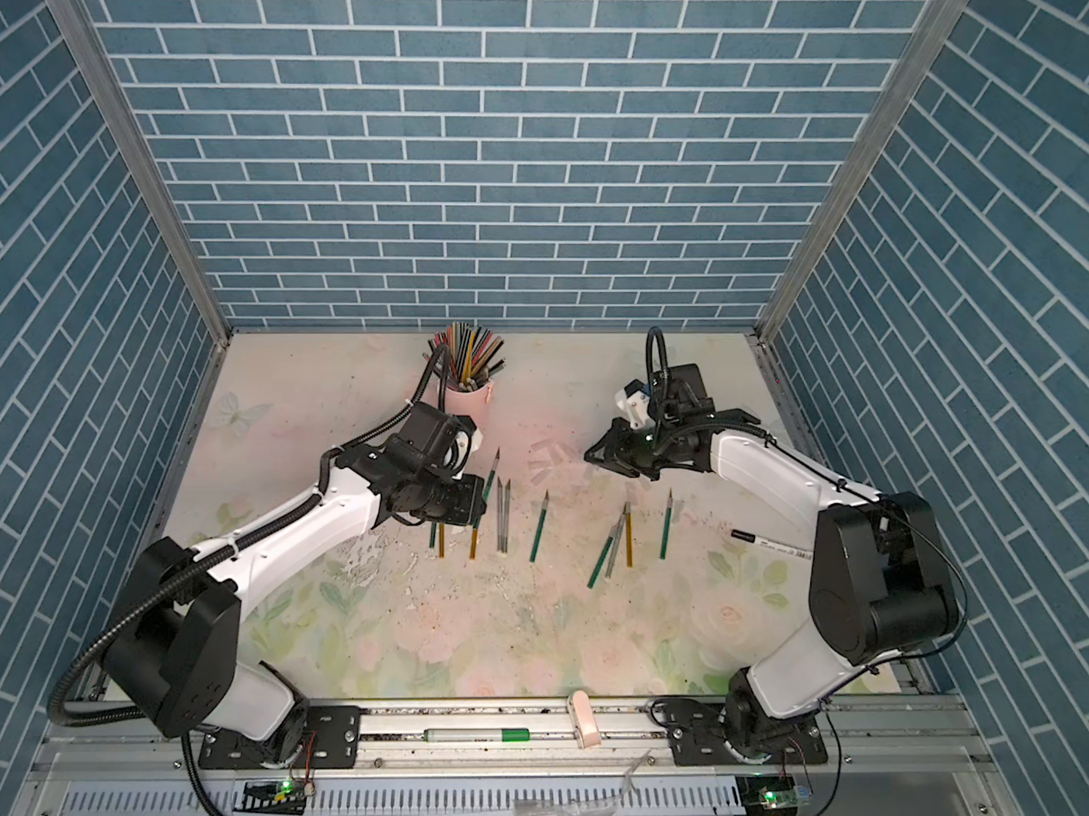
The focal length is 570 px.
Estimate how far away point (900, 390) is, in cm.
88.9
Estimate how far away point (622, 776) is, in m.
0.727
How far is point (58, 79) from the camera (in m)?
0.790
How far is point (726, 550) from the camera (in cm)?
92.7
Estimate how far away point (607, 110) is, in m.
0.907
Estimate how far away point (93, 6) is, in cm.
79.7
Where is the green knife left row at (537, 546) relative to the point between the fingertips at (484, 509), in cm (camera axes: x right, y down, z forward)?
8.8, 8.0, 8.9
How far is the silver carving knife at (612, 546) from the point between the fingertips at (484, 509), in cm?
24.0
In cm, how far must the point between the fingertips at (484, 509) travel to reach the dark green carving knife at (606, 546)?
23.2
